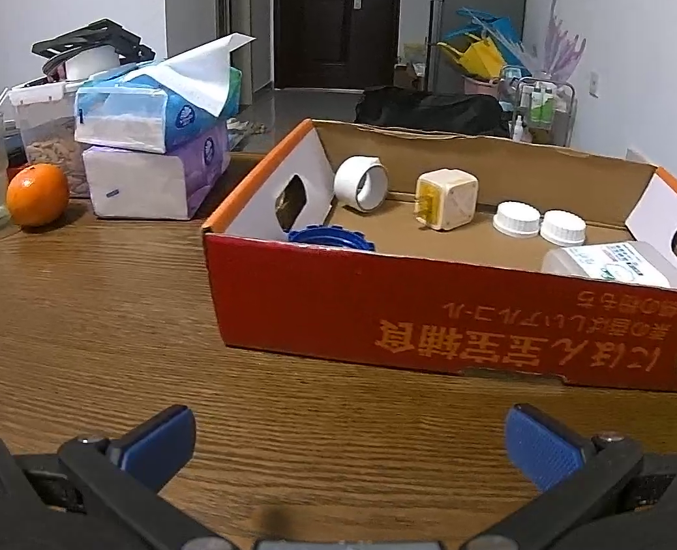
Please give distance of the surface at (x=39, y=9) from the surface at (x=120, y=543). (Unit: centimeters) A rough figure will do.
About 322 cm.
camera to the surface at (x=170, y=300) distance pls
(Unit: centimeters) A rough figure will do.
About 31 cm.
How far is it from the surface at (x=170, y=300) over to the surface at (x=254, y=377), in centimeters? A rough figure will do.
About 9 cm.
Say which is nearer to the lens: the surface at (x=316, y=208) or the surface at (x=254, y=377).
The surface at (x=254, y=377).
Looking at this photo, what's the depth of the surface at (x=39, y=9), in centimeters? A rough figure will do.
About 219 cm.
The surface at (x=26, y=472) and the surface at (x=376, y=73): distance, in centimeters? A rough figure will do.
About 478 cm.
